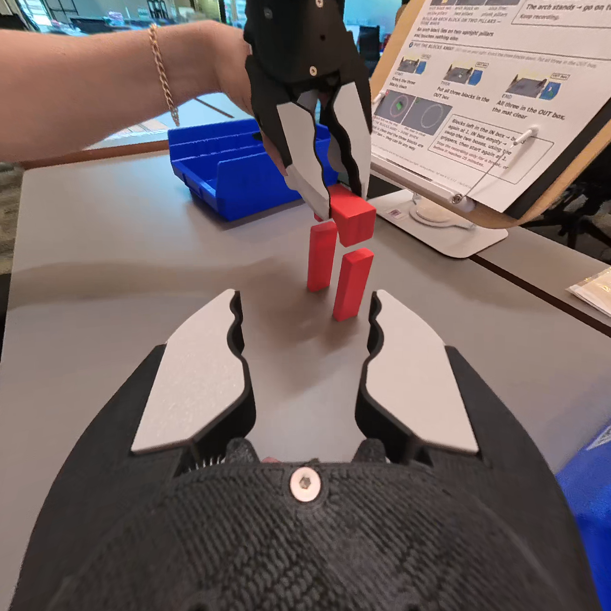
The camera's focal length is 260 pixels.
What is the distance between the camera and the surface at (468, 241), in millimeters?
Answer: around 436mm
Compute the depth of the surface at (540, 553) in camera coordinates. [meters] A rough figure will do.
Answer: around 0.04m
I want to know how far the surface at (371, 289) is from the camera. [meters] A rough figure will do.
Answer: around 0.35m
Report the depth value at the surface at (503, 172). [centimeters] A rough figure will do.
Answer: around 29cm
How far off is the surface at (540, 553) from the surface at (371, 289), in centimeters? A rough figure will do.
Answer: around 32cm
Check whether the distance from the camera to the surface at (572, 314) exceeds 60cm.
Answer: no
